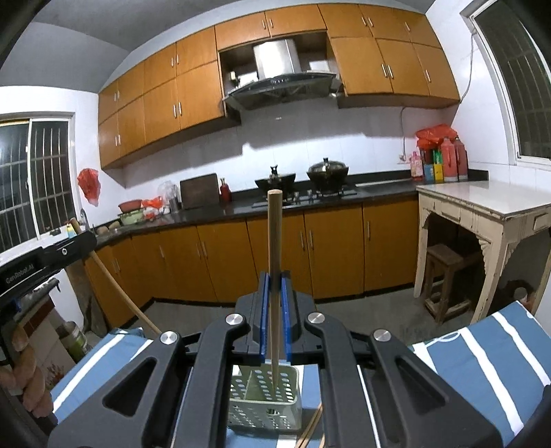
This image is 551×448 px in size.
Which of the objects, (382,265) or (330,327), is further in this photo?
(382,265)

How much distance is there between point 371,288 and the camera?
4.675 feet

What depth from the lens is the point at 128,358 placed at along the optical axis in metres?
0.375

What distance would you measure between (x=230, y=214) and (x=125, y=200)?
5.824 feet

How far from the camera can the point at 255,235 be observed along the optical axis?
143.0 cm

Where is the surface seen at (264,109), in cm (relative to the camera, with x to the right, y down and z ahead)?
(-10.1, -104.3, 174.0)

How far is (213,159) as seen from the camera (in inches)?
75.82

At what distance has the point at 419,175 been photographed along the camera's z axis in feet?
5.079

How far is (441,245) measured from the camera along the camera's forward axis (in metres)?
1.033

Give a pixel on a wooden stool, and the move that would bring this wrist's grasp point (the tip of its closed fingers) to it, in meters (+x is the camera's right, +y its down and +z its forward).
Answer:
(448, 275), offset (0.932, 0.246, 0.710)

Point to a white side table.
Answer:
[482, 213]

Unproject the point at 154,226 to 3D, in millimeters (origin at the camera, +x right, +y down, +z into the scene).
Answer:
(-998, 22, 1555)

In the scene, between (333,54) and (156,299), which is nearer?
(333,54)

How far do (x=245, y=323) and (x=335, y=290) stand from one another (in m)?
1.530

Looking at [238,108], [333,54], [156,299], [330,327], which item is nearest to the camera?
[330,327]

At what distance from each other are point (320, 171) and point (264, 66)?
0.970m

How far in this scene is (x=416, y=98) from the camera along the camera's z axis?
123.7 cm

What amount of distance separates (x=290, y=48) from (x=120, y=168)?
2316 mm

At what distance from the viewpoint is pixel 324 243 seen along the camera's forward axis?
4.516 ft
